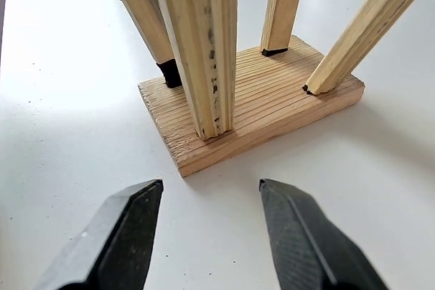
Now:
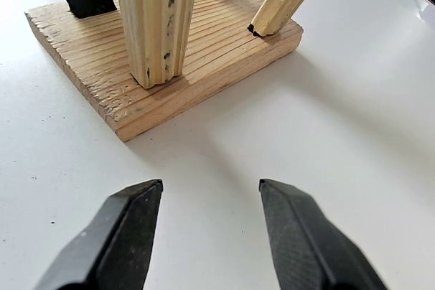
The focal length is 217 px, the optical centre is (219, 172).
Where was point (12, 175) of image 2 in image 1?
hidden
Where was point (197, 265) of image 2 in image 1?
out of view
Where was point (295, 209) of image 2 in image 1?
on the gripper
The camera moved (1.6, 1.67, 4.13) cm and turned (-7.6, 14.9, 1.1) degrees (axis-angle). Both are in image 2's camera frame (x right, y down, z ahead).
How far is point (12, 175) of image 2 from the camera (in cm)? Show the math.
Same point in image 1: hidden, so can't triangulate
Depth by eye ≈ 13.2 cm
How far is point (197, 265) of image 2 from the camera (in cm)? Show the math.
Same point in image 1: out of view, so can't triangulate
Depth by eye ≈ 12.7 cm
